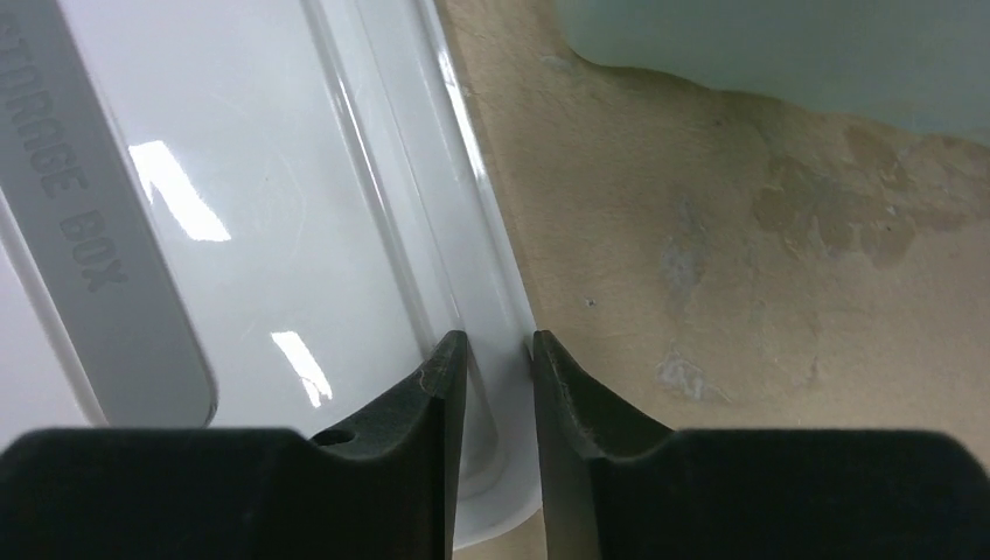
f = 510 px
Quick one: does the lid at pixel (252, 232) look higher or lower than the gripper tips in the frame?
Higher

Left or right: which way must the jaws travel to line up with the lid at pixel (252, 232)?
Left

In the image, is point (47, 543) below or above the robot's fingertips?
Below

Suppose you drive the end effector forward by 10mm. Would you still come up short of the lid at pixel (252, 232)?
Yes

